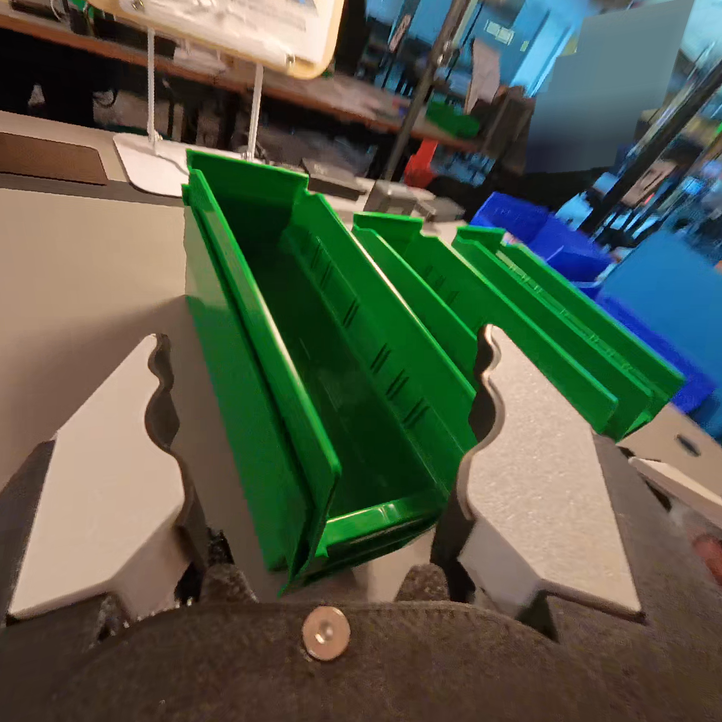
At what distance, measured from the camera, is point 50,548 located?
59mm

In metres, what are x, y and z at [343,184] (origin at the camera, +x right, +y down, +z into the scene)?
(-0.038, -0.301, 0.686)

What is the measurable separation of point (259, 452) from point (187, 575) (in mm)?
76

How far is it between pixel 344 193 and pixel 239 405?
566 millimetres

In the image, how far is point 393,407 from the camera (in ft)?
0.855

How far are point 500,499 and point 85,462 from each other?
0.265 feet

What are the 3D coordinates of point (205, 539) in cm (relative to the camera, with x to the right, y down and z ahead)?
(-3.3, 3.8, 7.8)

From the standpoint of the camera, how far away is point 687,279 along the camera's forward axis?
840 mm

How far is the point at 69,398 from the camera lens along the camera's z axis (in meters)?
0.248

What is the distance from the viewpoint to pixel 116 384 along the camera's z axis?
0.095 m

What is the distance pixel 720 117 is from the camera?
193.12 inches

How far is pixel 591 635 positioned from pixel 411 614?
2.5cm

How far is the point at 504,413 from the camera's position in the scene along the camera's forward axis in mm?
95

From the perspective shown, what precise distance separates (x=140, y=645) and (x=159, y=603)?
2.1 cm

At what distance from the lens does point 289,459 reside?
0.172 metres

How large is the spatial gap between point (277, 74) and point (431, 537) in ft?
6.832

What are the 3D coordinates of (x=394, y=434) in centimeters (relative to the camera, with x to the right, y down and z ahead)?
(1.9, 4.9, 25.7)

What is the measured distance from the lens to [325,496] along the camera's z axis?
0.149 metres
